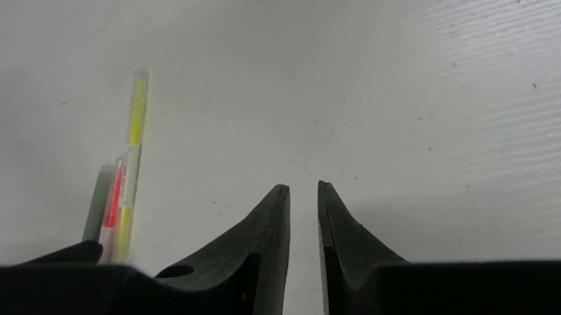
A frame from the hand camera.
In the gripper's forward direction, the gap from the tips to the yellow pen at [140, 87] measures 137 millimetres.
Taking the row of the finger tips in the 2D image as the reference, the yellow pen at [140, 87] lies above it.
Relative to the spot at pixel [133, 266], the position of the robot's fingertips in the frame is higher.
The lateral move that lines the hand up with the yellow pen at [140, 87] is 122 millimetres to the left.
